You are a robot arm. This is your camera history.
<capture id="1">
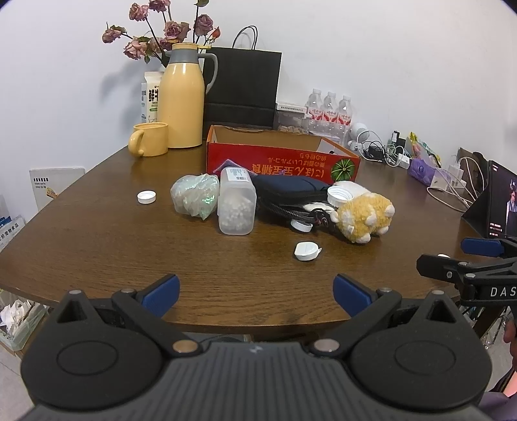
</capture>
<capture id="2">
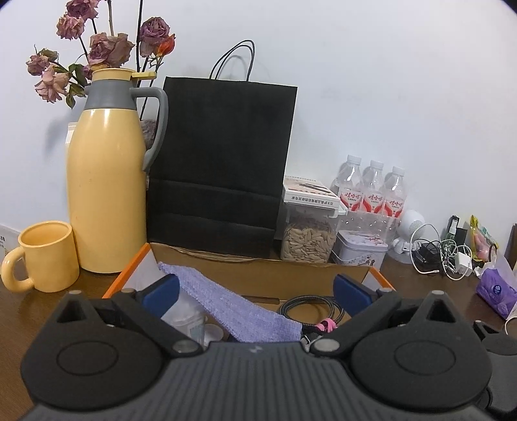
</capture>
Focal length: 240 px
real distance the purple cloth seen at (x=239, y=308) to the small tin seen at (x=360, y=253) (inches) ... 12
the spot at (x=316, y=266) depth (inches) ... 13
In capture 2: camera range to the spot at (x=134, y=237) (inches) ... 14
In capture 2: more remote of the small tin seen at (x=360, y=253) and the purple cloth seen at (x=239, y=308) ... small tin
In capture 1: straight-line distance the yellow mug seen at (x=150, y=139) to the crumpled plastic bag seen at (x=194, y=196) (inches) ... 14
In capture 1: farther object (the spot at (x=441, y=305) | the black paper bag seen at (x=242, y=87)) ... black paper bag seen at (x=242, y=87)
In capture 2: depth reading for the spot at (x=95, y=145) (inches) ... 11
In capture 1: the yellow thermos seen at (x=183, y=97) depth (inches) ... 23
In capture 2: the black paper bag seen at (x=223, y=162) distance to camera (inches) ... 17
